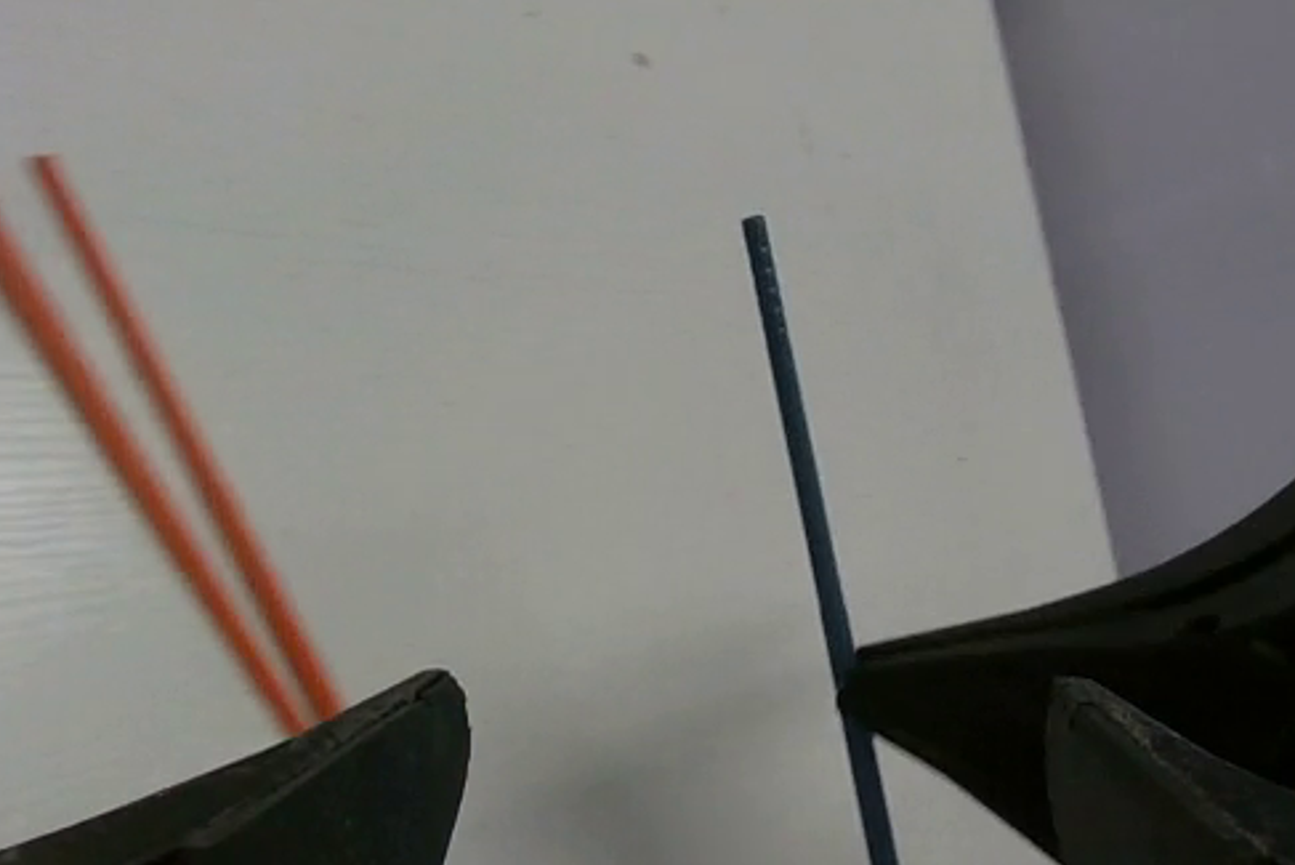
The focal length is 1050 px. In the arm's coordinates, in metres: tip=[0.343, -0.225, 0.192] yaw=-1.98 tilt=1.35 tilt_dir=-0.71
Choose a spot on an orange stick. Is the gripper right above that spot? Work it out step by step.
Orange stick: at (30, 307)
Where the gripper would land: (192, 787)
Offset right in the image: about -0.057 m
Offset up in the image: about 0.105 m
Image right, in the arm's axes = (cos(yaw), sin(yaw)) = (cos(-1.98), sin(-1.98)) = (-0.398, -0.917)
Image up, in the arm's axes = (-sin(yaw), cos(yaw)) = (0.917, -0.398)
Move = offset right * image right + offset up * image up = -0.057 * (-0.398, -0.917) + 0.105 * (0.917, -0.398) = (0.119, 0.010) m
New position = tip + move = (0.343, -0.225) + (0.119, 0.010) = (0.462, -0.215) m
Distance to move = sqrt(0.119^2 + 0.010^2) = 0.119 m
Lined up (within 0.02 m)? 0.119 >= 0.02, so no
